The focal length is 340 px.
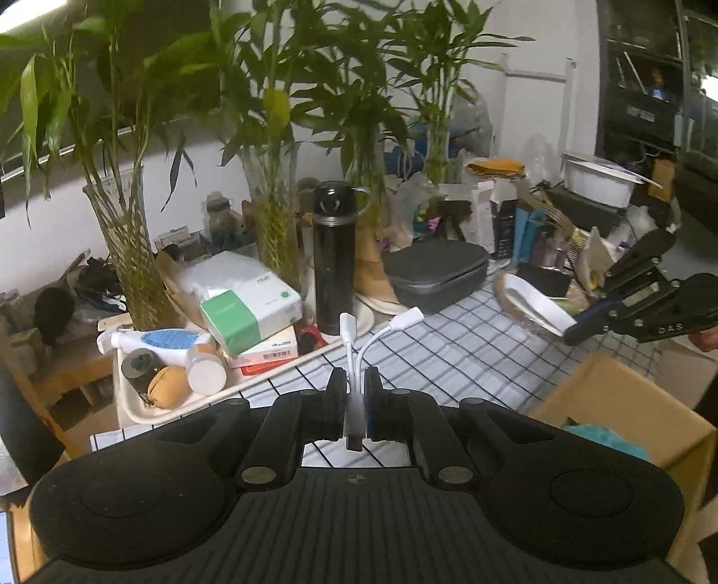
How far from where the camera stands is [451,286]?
1.854ft

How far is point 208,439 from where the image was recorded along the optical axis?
6.8cm

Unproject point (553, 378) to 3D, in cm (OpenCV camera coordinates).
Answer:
(30.7, 12.2, 44.1)

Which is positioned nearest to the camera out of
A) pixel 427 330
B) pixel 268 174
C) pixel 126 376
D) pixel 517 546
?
pixel 517 546

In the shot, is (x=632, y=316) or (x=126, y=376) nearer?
(x=632, y=316)

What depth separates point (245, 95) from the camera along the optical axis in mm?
455

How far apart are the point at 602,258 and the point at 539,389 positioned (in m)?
0.372

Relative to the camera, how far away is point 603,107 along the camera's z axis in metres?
0.860

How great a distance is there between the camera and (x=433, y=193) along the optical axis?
0.747m

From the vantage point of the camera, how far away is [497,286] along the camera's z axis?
639mm

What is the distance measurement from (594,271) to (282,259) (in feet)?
2.345

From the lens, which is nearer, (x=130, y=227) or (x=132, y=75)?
(x=132, y=75)

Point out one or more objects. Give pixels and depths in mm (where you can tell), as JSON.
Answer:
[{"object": "grey zip case", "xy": [438, 274], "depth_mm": 559}, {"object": "white splitter cable", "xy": [355, 413]}, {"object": "white tray", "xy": [130, 404], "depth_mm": 377}, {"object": "black flask", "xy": [334, 256], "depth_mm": 479}, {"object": "tissue box", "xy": [242, 310], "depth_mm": 452}]

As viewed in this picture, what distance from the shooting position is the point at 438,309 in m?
0.596

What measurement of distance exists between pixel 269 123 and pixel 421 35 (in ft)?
1.752

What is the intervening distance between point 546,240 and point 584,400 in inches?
19.62

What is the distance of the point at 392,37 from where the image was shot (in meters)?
0.509

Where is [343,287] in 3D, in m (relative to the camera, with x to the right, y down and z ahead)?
(-0.019, -0.018, 0.511)
